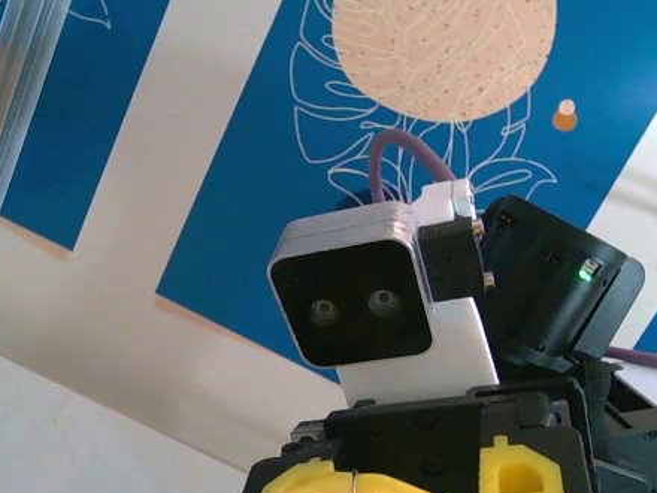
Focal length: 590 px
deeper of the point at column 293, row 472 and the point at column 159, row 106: The point at column 159, row 106.
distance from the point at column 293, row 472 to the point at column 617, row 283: 16.3 centimetres.
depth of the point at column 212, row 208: 69.7 centimetres.
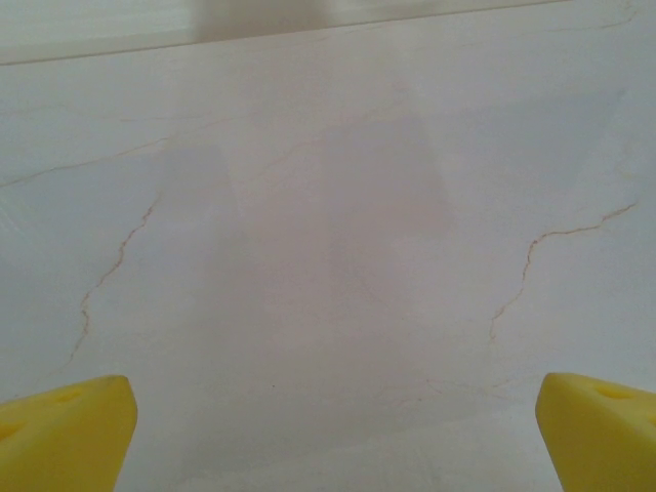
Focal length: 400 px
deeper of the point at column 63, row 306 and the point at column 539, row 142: The point at column 539, row 142.
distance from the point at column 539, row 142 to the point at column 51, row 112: 35.5 centimetres.
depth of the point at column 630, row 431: 6.6 centimetres.
